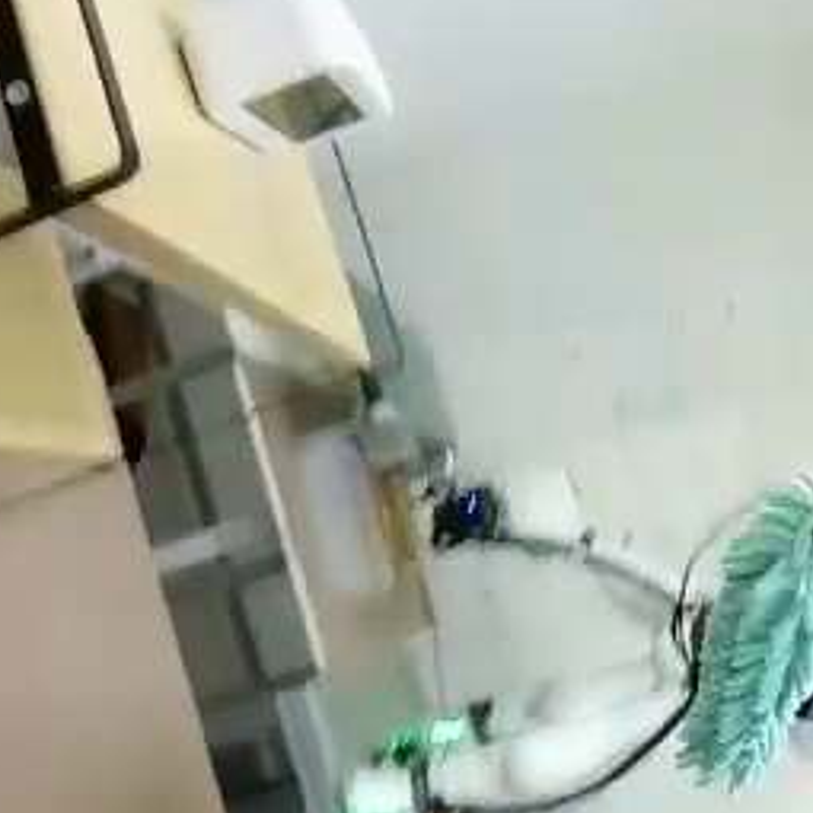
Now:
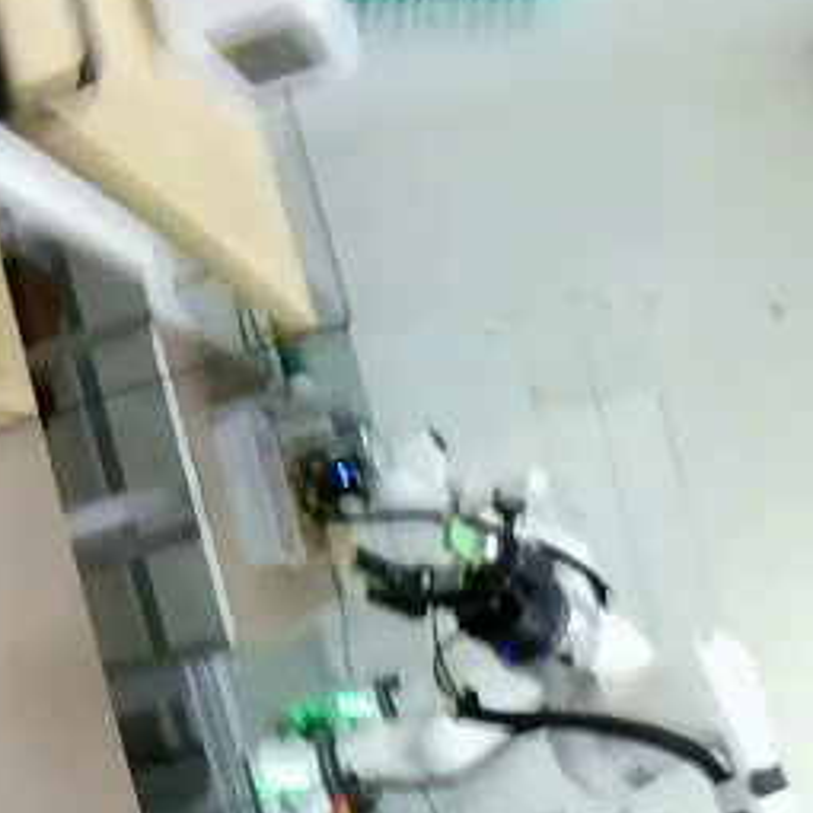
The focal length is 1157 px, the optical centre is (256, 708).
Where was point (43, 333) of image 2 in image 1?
[131, 370]
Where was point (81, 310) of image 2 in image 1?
[168, 345]
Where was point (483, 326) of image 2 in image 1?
[562, 351]
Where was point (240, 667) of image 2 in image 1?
[332, 696]
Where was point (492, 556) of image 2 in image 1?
moved
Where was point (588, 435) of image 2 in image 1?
[671, 455]
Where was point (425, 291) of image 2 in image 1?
[504, 318]
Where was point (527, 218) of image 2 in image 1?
[601, 241]
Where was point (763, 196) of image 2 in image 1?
out of view
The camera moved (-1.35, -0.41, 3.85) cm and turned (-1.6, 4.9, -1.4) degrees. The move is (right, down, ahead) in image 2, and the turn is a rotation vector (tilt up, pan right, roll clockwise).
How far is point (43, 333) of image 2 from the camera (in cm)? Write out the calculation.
Match in image 1: (131, 370)
Lens distortion: too large to triangulate
Depth: about 345.5 cm
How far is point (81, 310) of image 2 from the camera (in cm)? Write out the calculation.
Match in image 1: (168, 345)
Lens distortion: too large to triangulate
Depth: about 352.6 cm
